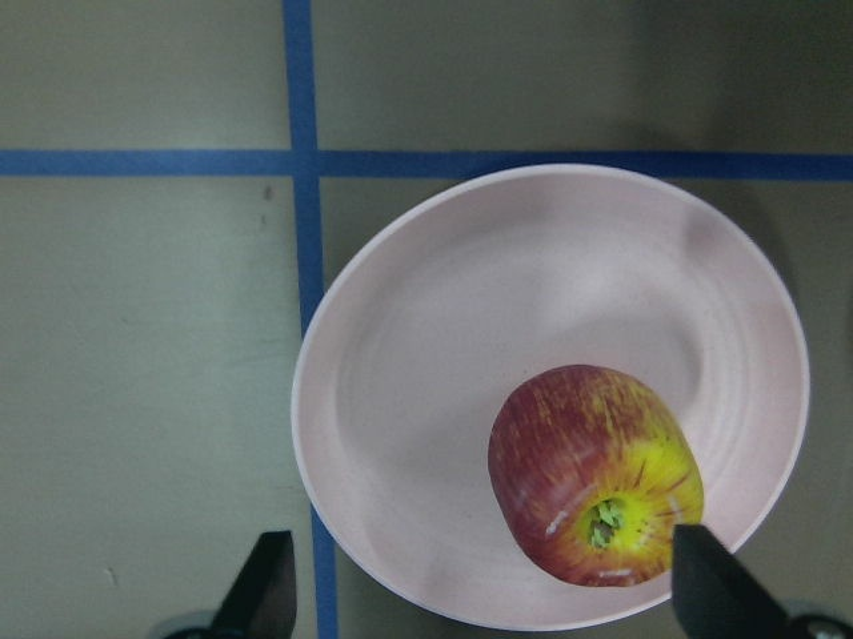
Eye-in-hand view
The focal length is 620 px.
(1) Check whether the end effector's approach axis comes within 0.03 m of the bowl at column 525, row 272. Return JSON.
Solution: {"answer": false}
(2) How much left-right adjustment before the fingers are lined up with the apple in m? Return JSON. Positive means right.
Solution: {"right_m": 0.039}
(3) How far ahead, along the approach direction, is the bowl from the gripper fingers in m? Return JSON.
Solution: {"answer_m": 0.086}
